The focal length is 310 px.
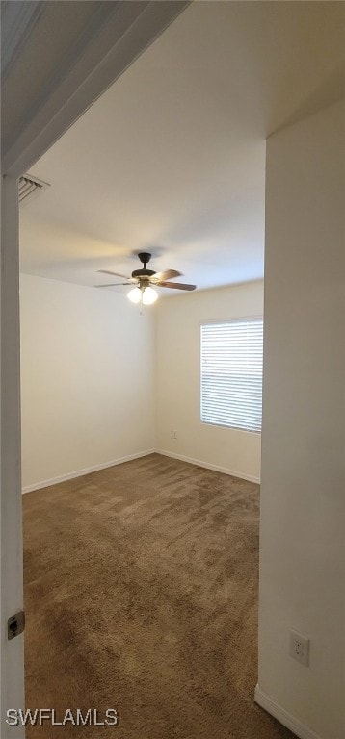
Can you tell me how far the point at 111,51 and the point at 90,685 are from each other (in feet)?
7.52

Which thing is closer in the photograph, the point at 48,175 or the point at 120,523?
the point at 48,175

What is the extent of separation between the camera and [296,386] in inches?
47.9

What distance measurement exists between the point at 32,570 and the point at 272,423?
7.09ft

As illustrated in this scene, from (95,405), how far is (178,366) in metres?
1.38

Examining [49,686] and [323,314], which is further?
[49,686]

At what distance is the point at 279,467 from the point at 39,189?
6.21ft

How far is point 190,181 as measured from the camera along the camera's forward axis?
164cm

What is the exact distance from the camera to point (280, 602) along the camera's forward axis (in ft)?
4.23

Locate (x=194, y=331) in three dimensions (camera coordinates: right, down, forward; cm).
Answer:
(32, -56, 450)

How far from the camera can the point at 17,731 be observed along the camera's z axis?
0.74 meters

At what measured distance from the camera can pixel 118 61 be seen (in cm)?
57

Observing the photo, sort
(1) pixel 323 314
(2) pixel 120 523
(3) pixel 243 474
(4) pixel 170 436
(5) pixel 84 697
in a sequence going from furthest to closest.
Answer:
(4) pixel 170 436 > (3) pixel 243 474 > (2) pixel 120 523 > (5) pixel 84 697 > (1) pixel 323 314

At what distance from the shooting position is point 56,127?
702mm

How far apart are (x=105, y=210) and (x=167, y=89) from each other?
3.22 feet

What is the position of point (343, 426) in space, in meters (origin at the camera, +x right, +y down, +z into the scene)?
(0.61, 0.20, 1.08)

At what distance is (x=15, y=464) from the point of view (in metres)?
0.74

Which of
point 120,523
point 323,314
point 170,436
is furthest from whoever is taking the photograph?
point 170,436

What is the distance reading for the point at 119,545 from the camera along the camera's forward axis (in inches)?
101

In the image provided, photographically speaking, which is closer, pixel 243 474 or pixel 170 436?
pixel 243 474

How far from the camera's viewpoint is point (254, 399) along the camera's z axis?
3900 mm

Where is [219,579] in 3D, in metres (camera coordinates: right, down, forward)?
(0.33, 1.49, 2.16)

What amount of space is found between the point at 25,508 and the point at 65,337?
1.99 metres
